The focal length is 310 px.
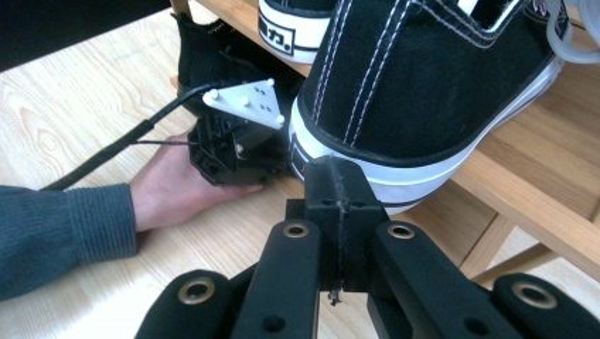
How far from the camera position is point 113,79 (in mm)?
459

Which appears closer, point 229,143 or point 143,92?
point 229,143

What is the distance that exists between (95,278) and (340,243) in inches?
12.44

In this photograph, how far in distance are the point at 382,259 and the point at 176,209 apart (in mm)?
259

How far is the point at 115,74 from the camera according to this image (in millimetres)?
466

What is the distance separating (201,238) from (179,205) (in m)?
0.06

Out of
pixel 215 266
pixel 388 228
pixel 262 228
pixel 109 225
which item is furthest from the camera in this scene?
pixel 262 228

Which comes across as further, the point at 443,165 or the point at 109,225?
the point at 109,225

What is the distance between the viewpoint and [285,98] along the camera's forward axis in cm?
28.5

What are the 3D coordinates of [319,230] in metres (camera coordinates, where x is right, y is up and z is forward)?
(0.005, -0.015, 0.074)

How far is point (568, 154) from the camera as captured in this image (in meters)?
0.17

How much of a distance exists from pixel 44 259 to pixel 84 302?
67 millimetres

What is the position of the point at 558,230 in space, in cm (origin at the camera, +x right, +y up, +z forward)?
(11.9, -2.9, 14.1)

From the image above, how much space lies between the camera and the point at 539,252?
19.7cm

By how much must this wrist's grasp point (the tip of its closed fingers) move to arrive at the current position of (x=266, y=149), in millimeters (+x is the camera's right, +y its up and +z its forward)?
(-40, 25, 178)

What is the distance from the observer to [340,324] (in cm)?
28.7

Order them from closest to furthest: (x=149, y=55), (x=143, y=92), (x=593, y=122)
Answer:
(x=593, y=122), (x=143, y=92), (x=149, y=55)

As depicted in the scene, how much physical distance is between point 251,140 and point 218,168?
38 millimetres

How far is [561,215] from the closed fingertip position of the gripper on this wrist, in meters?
0.12

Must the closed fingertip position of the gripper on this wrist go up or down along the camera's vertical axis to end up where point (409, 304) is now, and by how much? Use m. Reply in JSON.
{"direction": "down", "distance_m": 0.018}

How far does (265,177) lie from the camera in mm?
308

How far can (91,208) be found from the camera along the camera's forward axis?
10.28 inches

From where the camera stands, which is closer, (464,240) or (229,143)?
(229,143)

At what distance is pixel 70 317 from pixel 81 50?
16.48 inches

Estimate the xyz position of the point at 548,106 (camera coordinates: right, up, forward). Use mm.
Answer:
(159, 40, 195)

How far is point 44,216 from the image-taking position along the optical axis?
0.24m

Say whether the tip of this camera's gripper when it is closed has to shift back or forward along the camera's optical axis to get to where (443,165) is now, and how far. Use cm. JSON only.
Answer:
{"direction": "forward", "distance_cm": 2.6}
